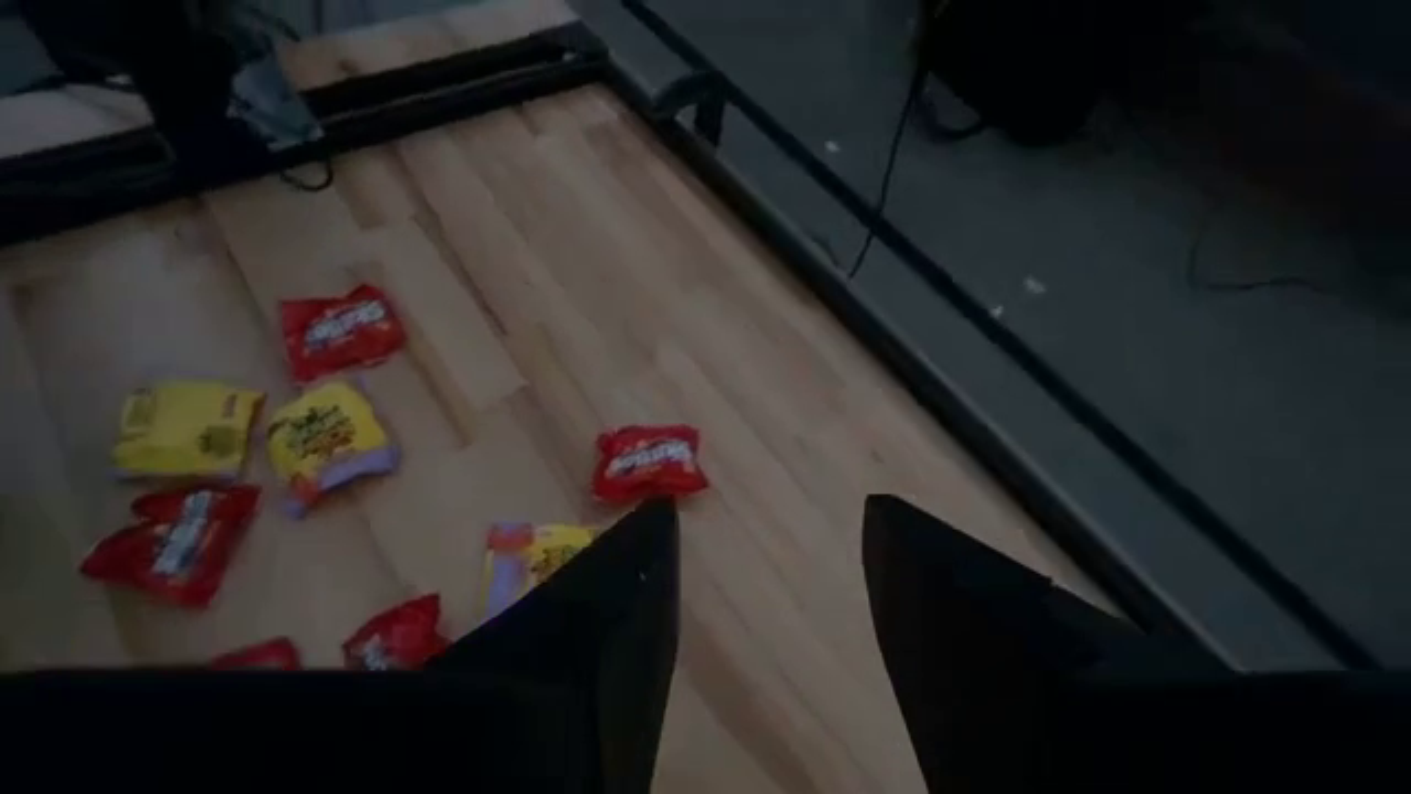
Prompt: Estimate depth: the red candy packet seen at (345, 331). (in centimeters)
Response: 51.8 centimeters from the camera.

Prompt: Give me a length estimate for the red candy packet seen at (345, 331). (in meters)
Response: Around 0.078 meters long.

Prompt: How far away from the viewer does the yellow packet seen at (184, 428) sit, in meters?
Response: It's 0.453 meters away.

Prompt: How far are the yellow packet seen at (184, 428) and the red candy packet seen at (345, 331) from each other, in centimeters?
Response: I'd say 11.7 centimeters.

